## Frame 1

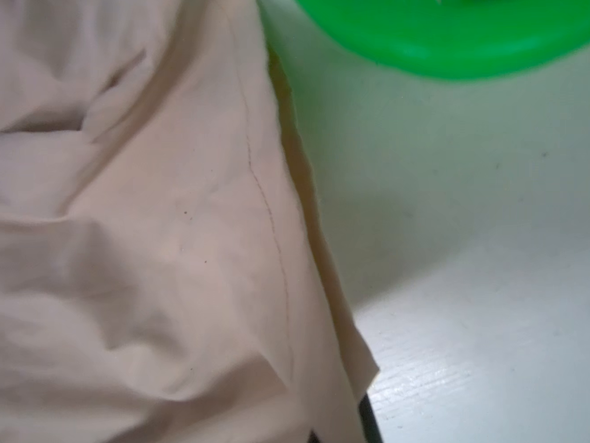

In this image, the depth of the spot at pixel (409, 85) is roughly 15.8 cm.
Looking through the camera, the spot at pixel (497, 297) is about 14.0 cm away.
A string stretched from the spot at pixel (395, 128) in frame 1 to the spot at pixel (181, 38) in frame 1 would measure 13.0 cm.
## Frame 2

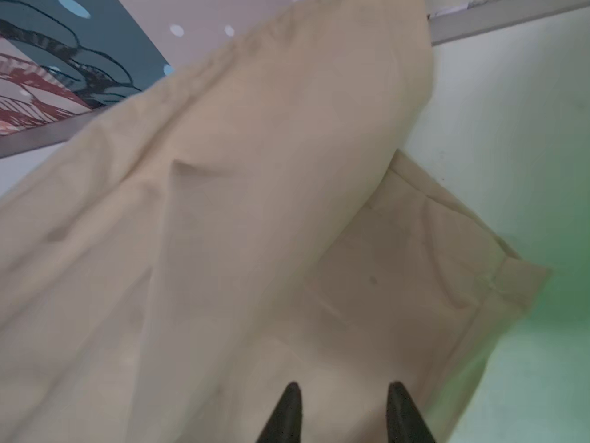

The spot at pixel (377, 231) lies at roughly 16.2 cm from the camera.
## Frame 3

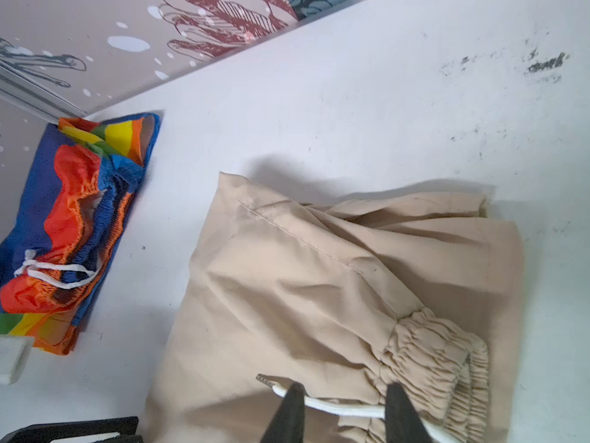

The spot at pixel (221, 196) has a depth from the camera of 29.2 cm.
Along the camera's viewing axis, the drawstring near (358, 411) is 16.9 cm out.
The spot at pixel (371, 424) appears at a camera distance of 16.8 cm.
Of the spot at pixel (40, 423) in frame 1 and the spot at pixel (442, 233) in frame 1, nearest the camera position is the spot at pixel (442, 233) in frame 1.
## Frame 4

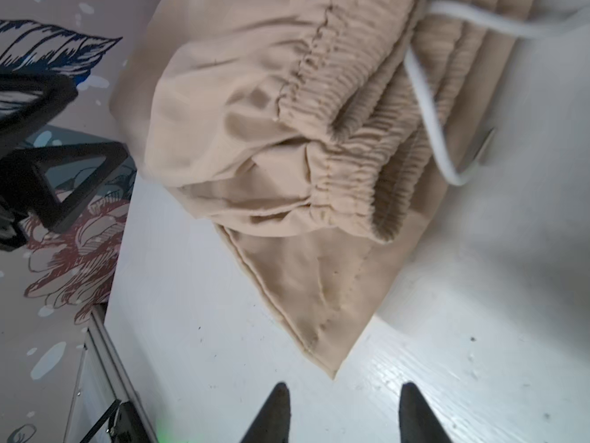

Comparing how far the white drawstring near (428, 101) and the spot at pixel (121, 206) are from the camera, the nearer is the white drawstring near (428, 101).
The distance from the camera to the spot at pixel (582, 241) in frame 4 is 10.9 cm.
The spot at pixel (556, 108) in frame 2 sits 14.6 cm from the camera.
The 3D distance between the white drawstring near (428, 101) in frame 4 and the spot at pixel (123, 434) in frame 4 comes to 48.9 cm.
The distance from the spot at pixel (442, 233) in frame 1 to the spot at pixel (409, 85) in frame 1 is 7.9 cm.
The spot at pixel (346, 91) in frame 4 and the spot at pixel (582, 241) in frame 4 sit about 11.6 cm from each other.
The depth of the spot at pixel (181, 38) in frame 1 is 18.4 cm.
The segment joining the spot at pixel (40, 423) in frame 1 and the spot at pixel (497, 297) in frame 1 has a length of 29.1 cm.
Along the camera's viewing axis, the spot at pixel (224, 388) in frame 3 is 24.3 cm out.
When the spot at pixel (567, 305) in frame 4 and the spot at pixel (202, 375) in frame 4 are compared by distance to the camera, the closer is the spot at pixel (567, 305) in frame 4.
